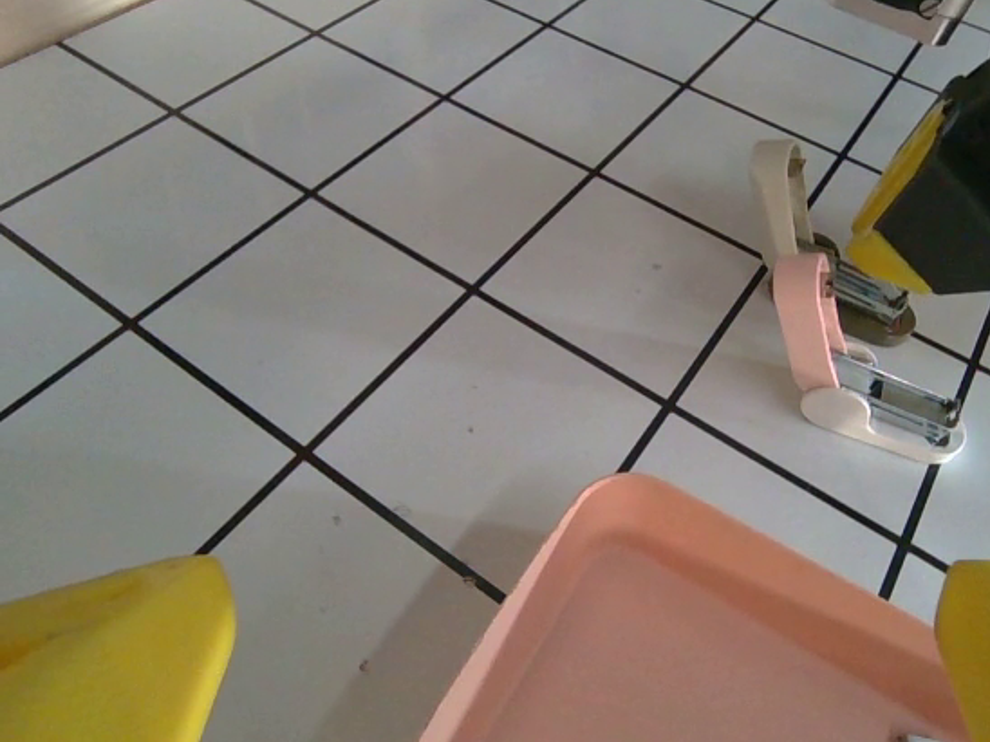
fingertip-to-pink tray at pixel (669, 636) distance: 15.7 cm
